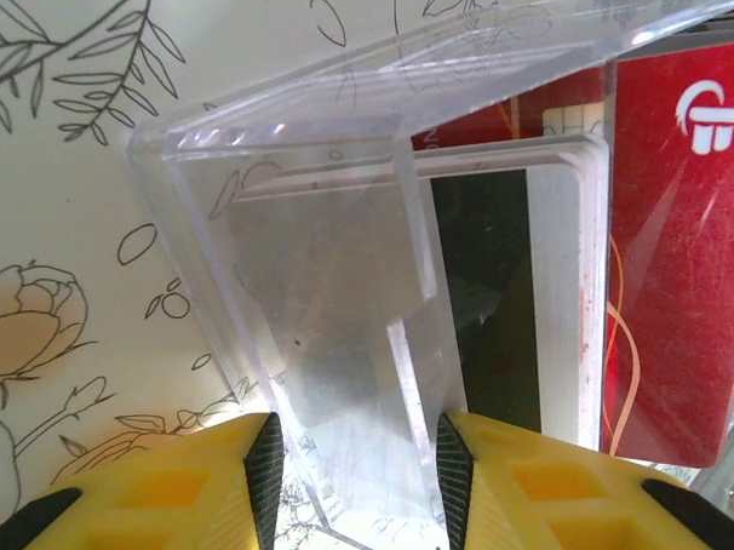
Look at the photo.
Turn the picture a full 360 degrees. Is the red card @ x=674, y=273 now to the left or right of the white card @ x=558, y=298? right
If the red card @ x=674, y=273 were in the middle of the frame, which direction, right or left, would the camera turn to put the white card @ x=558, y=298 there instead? left
